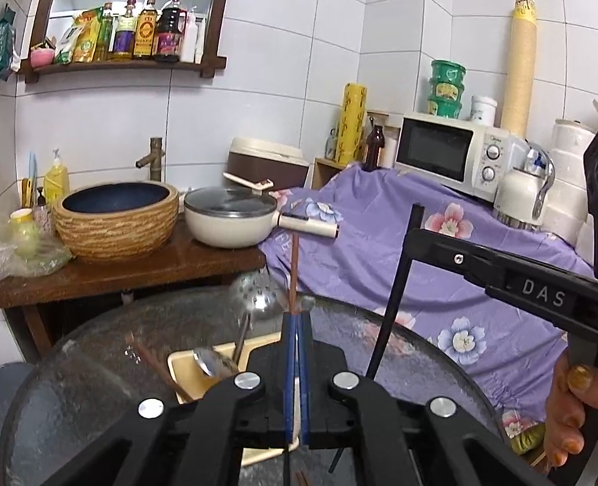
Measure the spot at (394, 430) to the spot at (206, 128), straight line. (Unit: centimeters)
121.6
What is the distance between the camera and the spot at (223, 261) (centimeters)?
82.4
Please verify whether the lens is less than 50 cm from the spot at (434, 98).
nope
